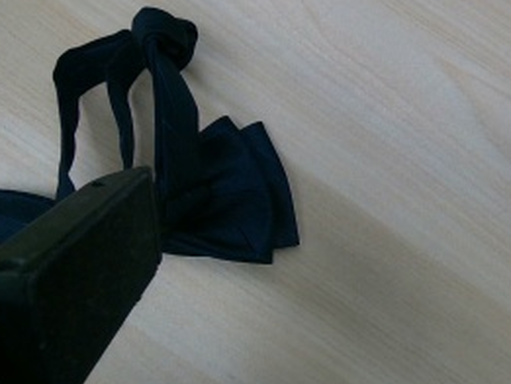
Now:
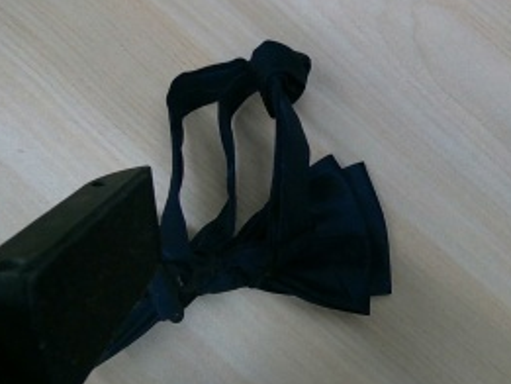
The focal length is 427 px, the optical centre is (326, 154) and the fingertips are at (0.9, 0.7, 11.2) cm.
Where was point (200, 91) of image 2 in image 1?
[91, 67]
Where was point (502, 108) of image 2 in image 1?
[392, 59]
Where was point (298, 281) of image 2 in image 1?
[197, 237]
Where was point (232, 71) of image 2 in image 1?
[118, 43]
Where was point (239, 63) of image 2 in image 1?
[124, 35]
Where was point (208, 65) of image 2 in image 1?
[94, 40]
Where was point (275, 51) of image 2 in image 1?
[154, 17]
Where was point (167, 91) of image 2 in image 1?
[54, 69]
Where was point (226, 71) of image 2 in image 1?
[112, 44]
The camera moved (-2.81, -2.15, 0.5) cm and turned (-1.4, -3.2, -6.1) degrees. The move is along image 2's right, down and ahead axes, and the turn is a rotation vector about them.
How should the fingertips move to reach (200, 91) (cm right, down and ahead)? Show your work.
Same point in image 1: (91, 67)
Lens distortion: small
With the camera's turn undone = (91, 67) rotated by (1.4, 3.2, 6.1) degrees = (131, 36)
Parallax in x = 131 - 200 = -69 px
Pixels from centre = 131 - 326 = -195 px
Depth = (focal length × move right - pixels from centre × move ahead) / parallax = (427 × (-2.81) - (-195) × 0.5) / (-69) = (-1199.87 - (-97.5)) / (-69) = -1102.37 / (-69) = 16.0 cm
Right of the camera = (x - centre x) × depth / focal length = (200 - 326) × 16.0 / 427 = -4.7 cm
Down from the camera = (y - centre y) × depth / focal length = (91 - 154) × 16.0 / 427 = -2.4 cm
Offset = (right, down, depth) - fingertips = (-4.7, -2.4, 16.0) - (0.9, 0.7, 11.2) = (-5.6, -3.1, 4.8) cm
If I closed now, would that point be between the fingertips? no
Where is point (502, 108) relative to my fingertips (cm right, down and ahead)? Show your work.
Same point in image 1: (392, 59)
Lens distortion: small
With the camera's turn undone = (392, 59) rotated by (1.4, 3.2, 6.1) degrees = (428, 56)
Parallax in x = 428 - 502 = -74 px
Pixels from centre = 428 - 326 = 102 px
Depth = (focal length × move right - pixels from centre × move ahead) / parallax = (427 × (-2.81) - 102 × 0.5) / (-74) = (-1199.87 - 51) / (-74) = -1250.87 / (-74) = 16.9 cm
Right of the camera = (x - centre x) × depth / focal length = (502 - 326) × 16.9 / 427 = 7.0 cm
Down from the camera = (y - centre y) × depth / focal length = (108 - 154) × 16.9 / 427 = -1.8 cm
Offset = (right, down, depth) - fingertips = (7.0, -1.8, 16.9) - (0.9, 0.7, 11.2) = (6.1, -2.5, 5.7) cm
If I closed now, would that point be between the fingertips? no
